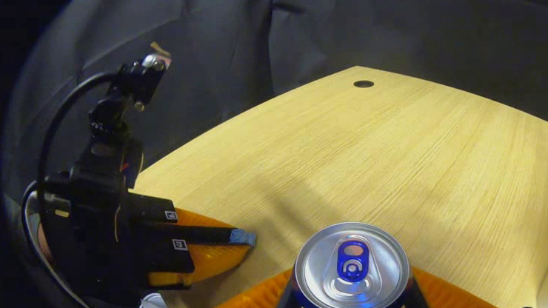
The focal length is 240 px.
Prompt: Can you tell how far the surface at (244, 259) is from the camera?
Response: 23.3 centimetres or so.

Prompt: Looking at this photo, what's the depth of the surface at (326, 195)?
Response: Maybe 27.6 centimetres.

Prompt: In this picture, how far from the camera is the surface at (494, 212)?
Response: Somewhere near 17.4 centimetres.

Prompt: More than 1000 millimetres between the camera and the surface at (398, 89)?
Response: no

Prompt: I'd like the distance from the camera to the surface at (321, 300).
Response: Close to 9.3 centimetres.

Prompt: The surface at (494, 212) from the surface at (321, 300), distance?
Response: I'd say 24.0 centimetres.

